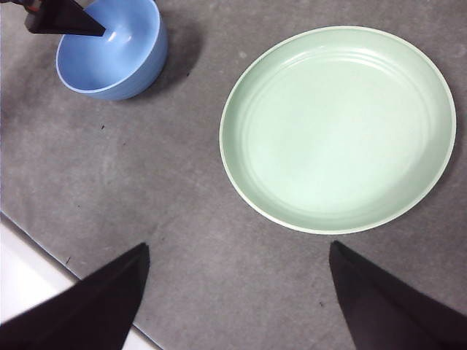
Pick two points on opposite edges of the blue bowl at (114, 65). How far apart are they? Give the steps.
Real span ≈ 12.8 cm
Edges: (58, 49), (167, 49)
Span in the image = 167 - 58 = 109 px
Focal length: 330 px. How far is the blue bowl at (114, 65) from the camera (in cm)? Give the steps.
Distance = focal length × real span / span in the image = 330 × 12.8 / 109 = 38.8 cm
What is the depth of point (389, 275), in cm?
9.5
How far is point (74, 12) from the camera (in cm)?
36.3
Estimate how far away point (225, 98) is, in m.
0.366
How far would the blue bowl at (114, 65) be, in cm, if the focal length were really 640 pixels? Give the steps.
Distance = focal length × real span / span in the image = 640 × 12.8 / 109 = 75.2 cm
